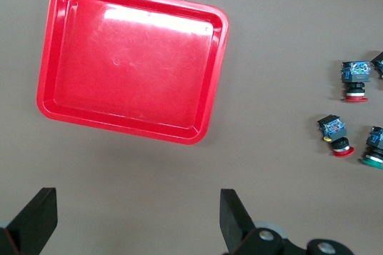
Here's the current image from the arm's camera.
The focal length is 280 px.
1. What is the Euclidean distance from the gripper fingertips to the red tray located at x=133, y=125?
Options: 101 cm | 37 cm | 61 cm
37 cm
